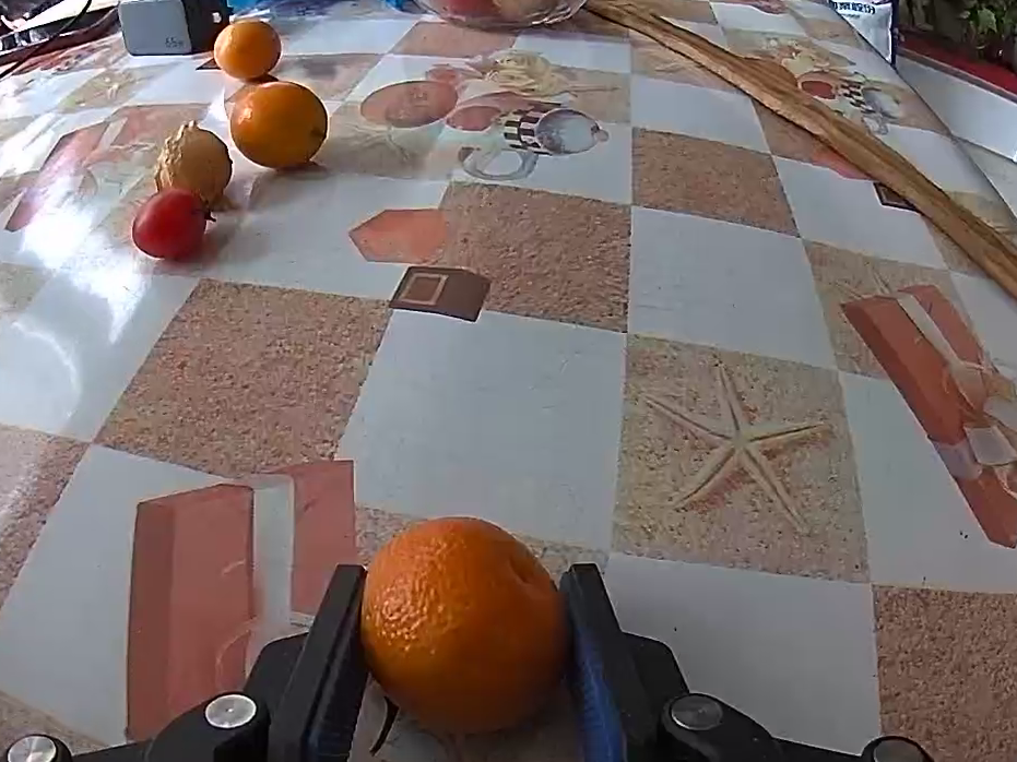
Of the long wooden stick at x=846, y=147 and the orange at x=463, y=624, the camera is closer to the orange.
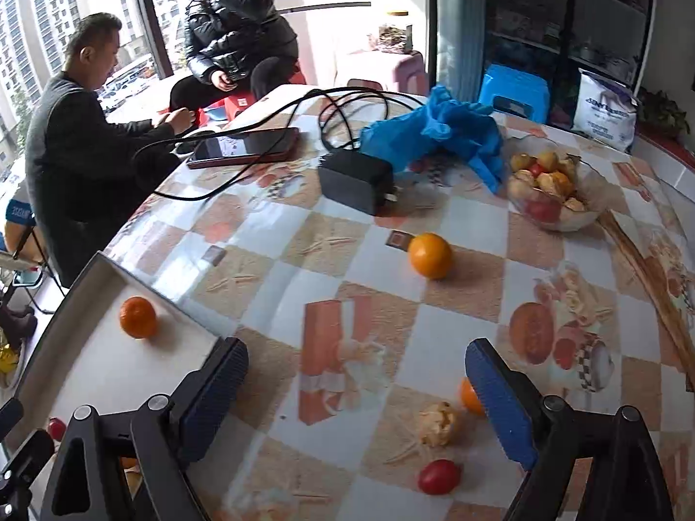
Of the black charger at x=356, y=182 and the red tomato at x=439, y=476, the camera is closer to the red tomato.
